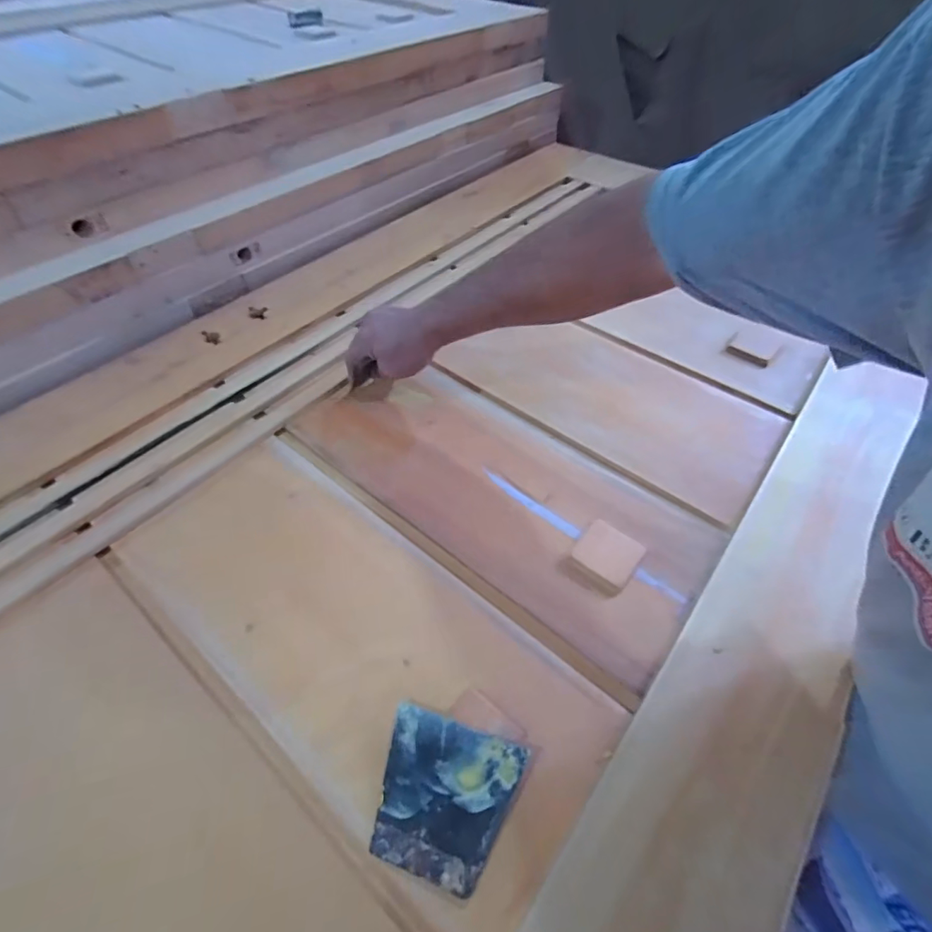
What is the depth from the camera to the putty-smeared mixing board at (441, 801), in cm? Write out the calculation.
Edge pixels: (466, 725), (409, 874)
Physical size parallel to the image plane ≈ 11.9 cm
Size in pixels = √((466 - 409)² + (874 - 725)²) = 160 px
Focal length ≈ 480 px
Distance from the camera = focal length × physical size / size in pixels = 480 × 11.9 / 160 = 35.7 cm
